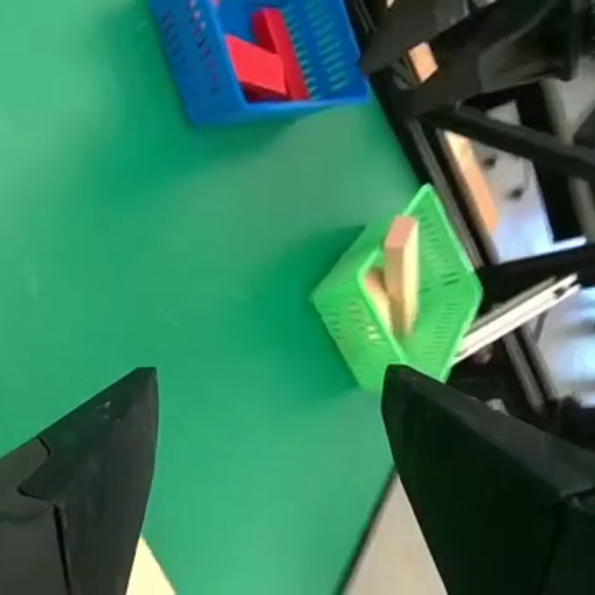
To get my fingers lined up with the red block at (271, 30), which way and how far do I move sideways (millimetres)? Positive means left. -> -27
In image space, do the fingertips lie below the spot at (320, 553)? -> no
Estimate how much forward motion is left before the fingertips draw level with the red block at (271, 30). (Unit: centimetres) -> 33.5
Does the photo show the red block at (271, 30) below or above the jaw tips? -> above
